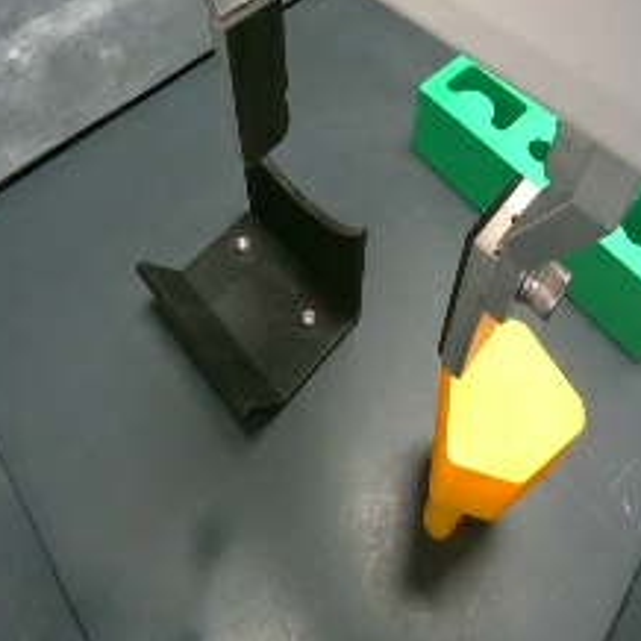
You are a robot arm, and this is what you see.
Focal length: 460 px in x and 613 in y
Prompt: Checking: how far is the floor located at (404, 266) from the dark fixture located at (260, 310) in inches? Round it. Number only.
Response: 5

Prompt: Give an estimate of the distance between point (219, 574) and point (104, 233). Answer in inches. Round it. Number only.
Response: 9

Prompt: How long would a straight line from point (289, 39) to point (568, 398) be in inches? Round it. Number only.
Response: 17

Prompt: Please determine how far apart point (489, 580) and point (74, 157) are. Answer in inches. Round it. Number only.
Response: 17

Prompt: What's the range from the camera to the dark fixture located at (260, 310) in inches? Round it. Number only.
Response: 13

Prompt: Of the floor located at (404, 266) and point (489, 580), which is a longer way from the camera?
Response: floor located at (404, 266)

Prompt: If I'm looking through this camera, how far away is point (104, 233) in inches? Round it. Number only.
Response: 15

